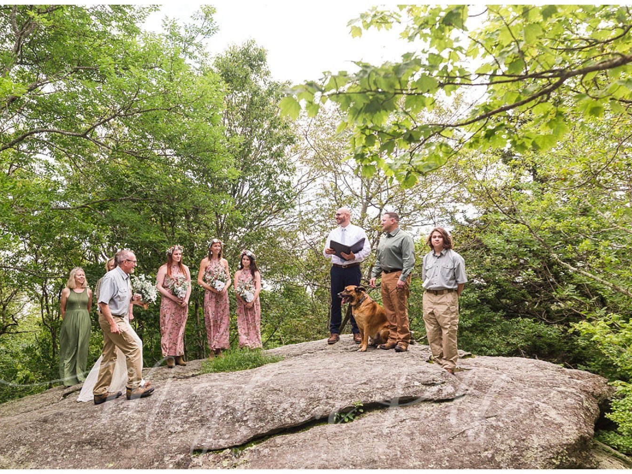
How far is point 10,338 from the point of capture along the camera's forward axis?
1452 centimetres

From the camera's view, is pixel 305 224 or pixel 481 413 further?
pixel 305 224

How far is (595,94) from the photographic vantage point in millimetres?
2923

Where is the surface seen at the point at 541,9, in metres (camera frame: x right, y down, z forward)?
(1.53, -1.55, 2.75)

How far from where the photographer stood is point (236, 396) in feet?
16.5

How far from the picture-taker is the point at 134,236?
929 centimetres

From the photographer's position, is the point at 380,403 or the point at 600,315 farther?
the point at 600,315

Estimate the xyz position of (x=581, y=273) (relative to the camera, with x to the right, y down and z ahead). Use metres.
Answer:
(5.73, 0.80, 8.75)

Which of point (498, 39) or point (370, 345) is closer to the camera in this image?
point (498, 39)

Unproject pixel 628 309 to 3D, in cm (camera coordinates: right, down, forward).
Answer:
(673, 156, 874)

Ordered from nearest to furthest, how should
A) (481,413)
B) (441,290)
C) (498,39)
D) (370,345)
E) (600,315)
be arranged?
(498,39) < (481,413) < (441,290) < (370,345) < (600,315)

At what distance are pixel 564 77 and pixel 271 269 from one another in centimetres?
1117

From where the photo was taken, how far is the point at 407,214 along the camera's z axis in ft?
40.8

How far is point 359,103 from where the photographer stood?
106 inches

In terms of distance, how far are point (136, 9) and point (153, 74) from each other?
2750mm

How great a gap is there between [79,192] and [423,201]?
9.33 metres

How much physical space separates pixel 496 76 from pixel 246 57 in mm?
12392

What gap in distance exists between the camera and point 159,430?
4.50 metres

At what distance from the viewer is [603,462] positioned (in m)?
4.31

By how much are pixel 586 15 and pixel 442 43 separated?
1426 mm

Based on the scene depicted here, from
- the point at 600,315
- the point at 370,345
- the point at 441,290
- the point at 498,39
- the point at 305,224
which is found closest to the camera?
the point at 498,39

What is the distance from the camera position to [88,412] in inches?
198

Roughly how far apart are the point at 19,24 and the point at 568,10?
33.4ft
